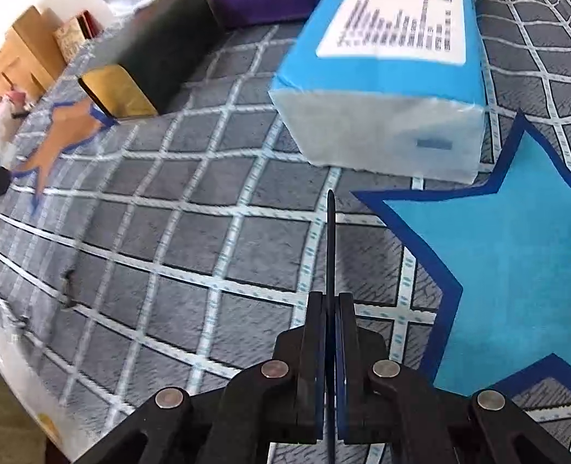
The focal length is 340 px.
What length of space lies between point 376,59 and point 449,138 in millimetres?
45

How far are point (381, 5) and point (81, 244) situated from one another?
24.4cm

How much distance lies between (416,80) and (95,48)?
1.736ft

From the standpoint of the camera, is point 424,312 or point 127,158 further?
point 127,158

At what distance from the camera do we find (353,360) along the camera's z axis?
8.3 centimetres

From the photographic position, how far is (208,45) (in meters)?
0.273

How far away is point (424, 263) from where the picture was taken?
0.436 ft

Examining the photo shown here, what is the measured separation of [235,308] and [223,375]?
1.27 inches

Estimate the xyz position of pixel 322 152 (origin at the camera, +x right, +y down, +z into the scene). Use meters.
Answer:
(0.018, -0.039, 0.163)

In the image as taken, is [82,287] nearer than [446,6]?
No

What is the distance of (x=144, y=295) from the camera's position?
0.176m

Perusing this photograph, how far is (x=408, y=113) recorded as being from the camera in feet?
0.388

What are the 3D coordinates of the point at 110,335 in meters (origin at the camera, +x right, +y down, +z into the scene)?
(-0.104, 0.061, 0.172)

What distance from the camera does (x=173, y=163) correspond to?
0.217m

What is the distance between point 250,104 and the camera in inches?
8.61

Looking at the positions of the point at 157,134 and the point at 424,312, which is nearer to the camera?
the point at 424,312

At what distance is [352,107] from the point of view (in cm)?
12.7
